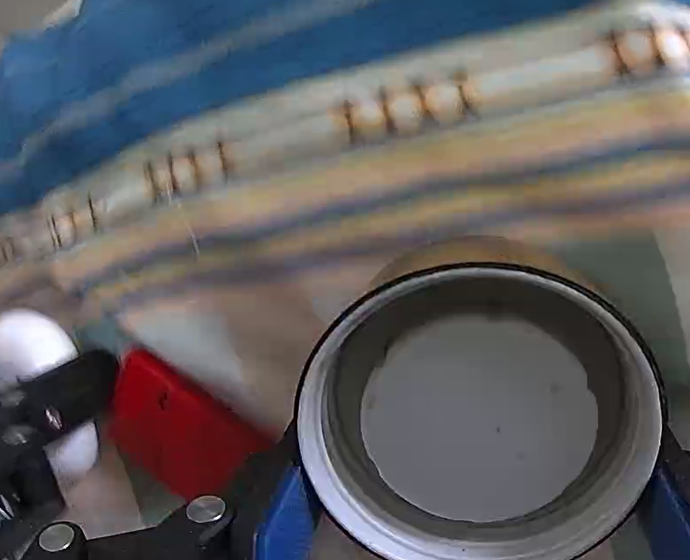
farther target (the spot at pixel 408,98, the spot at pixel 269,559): The spot at pixel 408,98
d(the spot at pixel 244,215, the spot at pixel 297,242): 0.6 in
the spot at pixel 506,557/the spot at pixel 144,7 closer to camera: The spot at pixel 506,557
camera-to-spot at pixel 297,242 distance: 4.5 in
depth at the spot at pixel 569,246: 3.7 in
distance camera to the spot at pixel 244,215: 4.6 in
